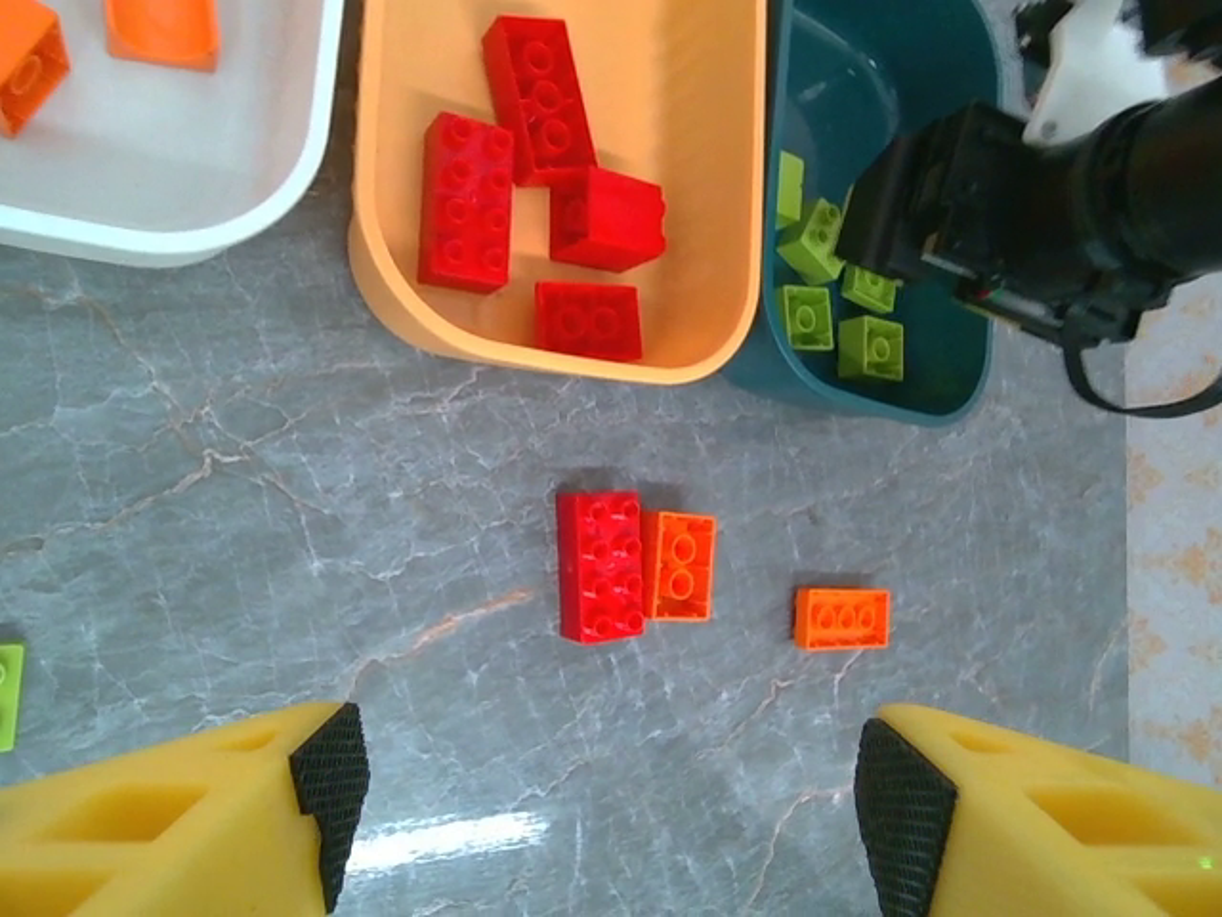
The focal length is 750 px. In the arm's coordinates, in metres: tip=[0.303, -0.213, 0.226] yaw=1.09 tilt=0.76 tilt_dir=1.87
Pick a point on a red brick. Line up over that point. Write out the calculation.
Red brick: at (604, 564)
Going straight down, the gripper lands at: (286, 588)
Error right in the image ~ 0.123 m
Error up in the image ~ 0.003 m
Image right, in the arm's axes = (cos(yaw), sin(yaw)) = (cos(1.09), sin(1.09)) = (0.462, 0.887)
Image up, in the arm's axes = (-sin(yaw), cos(yaw)) = (-0.887, 0.462)
Move = error right * image right + error up * image up = 0.123 * (0.462, 0.887) + 0.003 * (-0.887, 0.462) = (0.054, 0.110) m
Goal = tip + move = (0.303, -0.213) + (0.054, 0.110) = (0.357, -0.103) m
Distance to move = sqrt(0.054**2 + 0.110**2) = 0.123 m
Lined up already (within 0.02 m)? 0.123 >= 0.02, so no
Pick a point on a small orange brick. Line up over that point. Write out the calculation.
Small orange brick: at (682, 564)
Going straight down, the gripper lands at: (286, 588)
Error right in the image ~ 0.166 m
Error up in the image ~ 0.001 m
Image right, in the arm's axes = (cos(yaw), sin(yaw)) = (cos(1.09), sin(1.09)) = (0.462, 0.887)
Image up, in the arm's axes = (-sin(yaw), cos(yaw)) = (-0.887, 0.462)
Move = error right * image right + error up * image up = 0.166 * (0.462, 0.887) + 0.001 * (-0.887, 0.462) = (0.076, 0.148) m
Goal = tip + move = (0.303, -0.213) + (0.076, 0.148) = (0.379, -0.065) m
Distance to move = sqrt(0.076**2 + 0.148**2) = 0.166 m
Lined up already (within 0.02 m)? 0.166 >= 0.02, so no
